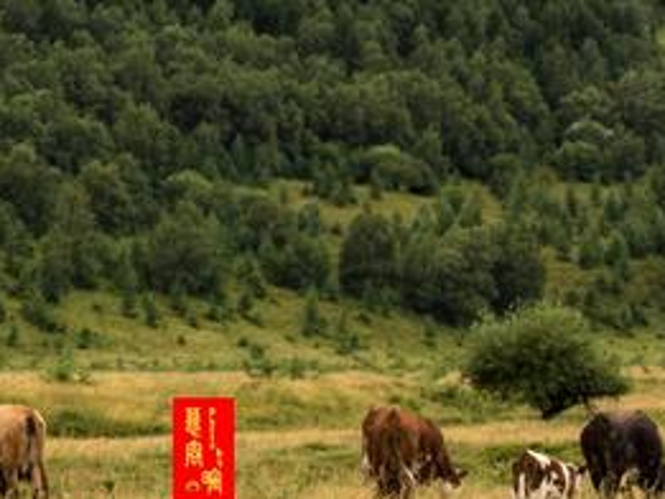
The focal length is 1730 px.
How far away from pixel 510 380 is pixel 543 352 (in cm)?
182

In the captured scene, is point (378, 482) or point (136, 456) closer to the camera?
point (378, 482)

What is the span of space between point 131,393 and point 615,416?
4481 centimetres

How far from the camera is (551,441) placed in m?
51.0

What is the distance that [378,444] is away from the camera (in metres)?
30.6

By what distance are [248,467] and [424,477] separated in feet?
49.8

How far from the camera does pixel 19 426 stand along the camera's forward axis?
29385mm

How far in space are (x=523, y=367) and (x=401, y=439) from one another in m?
40.4

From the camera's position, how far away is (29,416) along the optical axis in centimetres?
2960

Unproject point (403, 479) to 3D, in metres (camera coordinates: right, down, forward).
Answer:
(1.20, 3.91, 29.64)

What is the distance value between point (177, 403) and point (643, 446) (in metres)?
9.52

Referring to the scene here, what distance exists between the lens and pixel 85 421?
6384 centimetres

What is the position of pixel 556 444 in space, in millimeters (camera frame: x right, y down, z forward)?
(6302, 5515, 49896)

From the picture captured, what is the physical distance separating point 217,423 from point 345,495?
5.35 metres

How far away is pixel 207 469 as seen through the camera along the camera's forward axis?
75.5 ft

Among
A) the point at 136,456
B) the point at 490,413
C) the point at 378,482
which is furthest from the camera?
the point at 490,413

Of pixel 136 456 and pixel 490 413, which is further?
pixel 490 413

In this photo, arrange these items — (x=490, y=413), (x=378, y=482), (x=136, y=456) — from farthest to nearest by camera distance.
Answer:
(x=490, y=413) → (x=136, y=456) → (x=378, y=482)

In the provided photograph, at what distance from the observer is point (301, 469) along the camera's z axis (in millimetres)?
43829

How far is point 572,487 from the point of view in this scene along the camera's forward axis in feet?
93.0

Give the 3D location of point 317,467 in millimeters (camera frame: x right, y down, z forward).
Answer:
(-408, 5683, 45345)

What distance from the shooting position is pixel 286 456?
48962mm
